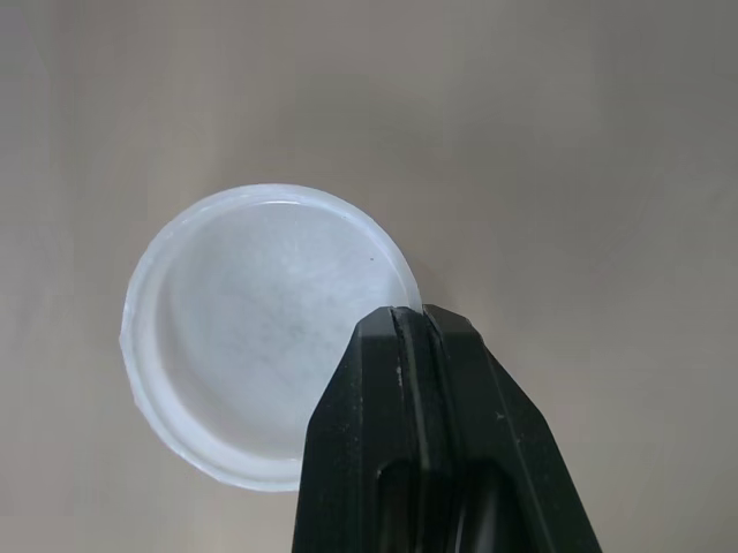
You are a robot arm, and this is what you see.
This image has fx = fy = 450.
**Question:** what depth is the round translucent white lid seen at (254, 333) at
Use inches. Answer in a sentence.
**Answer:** The round translucent white lid seen at (254, 333) has a depth from the camera of 4.3 inches.

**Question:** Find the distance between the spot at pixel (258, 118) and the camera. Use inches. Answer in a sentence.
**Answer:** From the lens, the spot at pixel (258, 118) is about 4.4 inches away.

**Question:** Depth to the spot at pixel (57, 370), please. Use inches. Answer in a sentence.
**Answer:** The spot at pixel (57, 370) appears at a camera distance of 4.4 inches.

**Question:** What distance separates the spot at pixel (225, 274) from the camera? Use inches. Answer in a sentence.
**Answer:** The range from the camera to the spot at pixel (225, 274) is 4.2 inches.

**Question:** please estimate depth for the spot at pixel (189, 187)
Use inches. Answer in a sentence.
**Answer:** The estimated depth of the spot at pixel (189, 187) from the camera is 4.3 inches.

